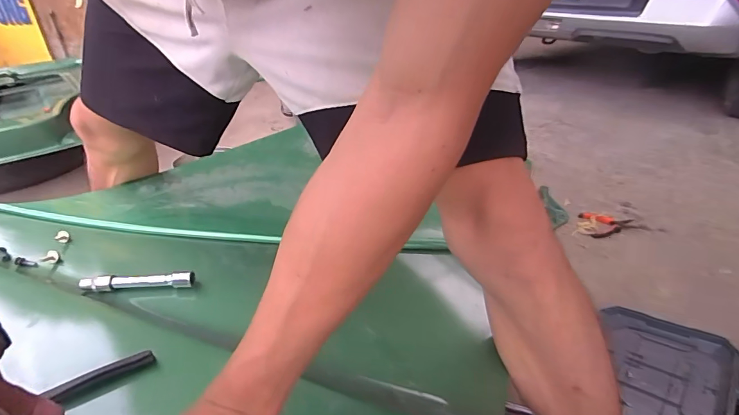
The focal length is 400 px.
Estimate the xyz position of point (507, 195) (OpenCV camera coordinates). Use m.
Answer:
(0.116, -0.010, 0.340)

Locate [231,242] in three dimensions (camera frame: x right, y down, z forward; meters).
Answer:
(-0.210, 0.053, 0.611)

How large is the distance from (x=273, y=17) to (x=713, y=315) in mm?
1219

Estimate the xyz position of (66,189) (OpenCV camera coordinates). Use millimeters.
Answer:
(-1058, -63, 1397)

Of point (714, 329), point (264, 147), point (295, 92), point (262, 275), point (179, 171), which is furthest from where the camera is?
point (714, 329)

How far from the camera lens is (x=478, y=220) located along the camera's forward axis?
1.152 feet

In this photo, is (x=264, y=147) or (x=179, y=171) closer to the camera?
(x=179, y=171)

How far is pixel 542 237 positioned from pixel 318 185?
19.4cm

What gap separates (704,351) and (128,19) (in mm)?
1076

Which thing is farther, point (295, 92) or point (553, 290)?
point (295, 92)

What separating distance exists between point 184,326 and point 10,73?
1773 mm

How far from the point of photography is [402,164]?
24.4 centimetres

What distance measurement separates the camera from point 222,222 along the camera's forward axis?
65.8cm

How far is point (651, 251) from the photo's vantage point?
1.059 metres

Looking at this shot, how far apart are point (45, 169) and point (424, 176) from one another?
1.708 metres

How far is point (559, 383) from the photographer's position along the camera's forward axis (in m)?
0.397

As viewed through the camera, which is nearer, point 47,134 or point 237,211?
point 237,211

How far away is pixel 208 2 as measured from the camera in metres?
0.431

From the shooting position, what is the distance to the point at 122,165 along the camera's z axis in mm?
699

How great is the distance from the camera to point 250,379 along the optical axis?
11.74 inches

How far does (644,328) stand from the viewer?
34.14 inches

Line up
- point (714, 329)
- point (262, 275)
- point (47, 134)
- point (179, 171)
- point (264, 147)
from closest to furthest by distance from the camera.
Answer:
point (262, 275), point (179, 171), point (264, 147), point (714, 329), point (47, 134)

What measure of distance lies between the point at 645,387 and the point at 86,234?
0.990 metres
